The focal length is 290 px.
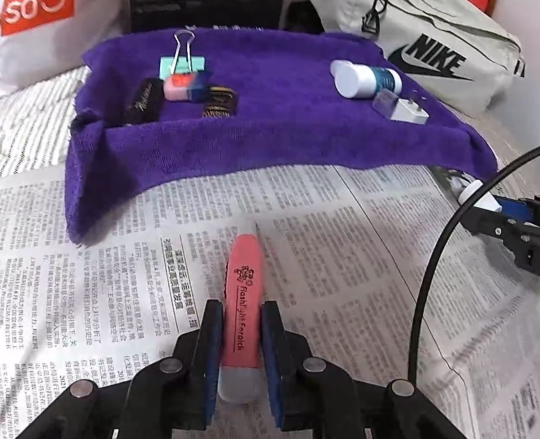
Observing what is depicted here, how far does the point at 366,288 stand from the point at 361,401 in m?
0.084

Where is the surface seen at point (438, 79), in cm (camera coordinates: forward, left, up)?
(34.3, -25.5, 20.9)

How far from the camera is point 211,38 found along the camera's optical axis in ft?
0.904

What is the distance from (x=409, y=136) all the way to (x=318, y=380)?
193mm

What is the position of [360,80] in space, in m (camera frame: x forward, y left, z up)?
(0.250, -0.090, 0.135)

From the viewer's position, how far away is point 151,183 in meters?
0.160

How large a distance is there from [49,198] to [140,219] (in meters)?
0.065

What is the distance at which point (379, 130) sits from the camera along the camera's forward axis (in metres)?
0.188

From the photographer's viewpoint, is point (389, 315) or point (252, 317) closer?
point (252, 317)

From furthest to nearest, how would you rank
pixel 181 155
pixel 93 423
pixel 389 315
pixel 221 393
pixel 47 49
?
pixel 47 49, pixel 181 155, pixel 389 315, pixel 221 393, pixel 93 423

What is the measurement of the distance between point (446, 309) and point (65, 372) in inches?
7.86

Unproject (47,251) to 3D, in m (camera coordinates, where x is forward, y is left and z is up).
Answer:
(0.119, 0.117, -0.016)

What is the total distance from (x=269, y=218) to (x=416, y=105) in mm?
200

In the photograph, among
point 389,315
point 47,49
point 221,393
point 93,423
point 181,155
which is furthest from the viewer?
point 47,49

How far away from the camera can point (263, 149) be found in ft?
0.561

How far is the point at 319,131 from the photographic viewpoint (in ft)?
0.572

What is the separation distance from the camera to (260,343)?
0.108 meters

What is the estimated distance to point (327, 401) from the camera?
61mm

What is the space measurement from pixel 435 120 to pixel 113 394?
335 mm

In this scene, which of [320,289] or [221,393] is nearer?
[221,393]

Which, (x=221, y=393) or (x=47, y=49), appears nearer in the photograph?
(x=221, y=393)

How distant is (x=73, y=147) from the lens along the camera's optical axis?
11.2 cm

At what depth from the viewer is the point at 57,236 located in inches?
4.97
